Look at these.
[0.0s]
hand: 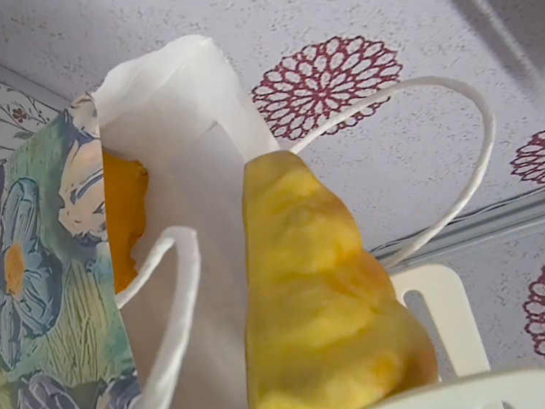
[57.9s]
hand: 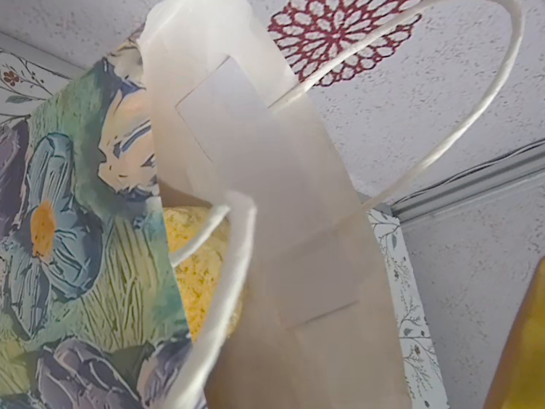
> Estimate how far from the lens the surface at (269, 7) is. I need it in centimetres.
56.4cm
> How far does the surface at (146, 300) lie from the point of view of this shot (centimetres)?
13.1cm
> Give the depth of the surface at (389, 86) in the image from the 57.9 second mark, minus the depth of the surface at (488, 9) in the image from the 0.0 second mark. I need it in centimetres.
13.2cm
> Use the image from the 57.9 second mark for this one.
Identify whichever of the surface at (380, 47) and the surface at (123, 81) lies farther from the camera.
the surface at (380, 47)
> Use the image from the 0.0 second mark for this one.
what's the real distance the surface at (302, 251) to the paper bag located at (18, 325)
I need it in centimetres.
10.1cm
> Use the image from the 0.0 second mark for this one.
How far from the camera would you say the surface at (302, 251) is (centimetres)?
16.8cm
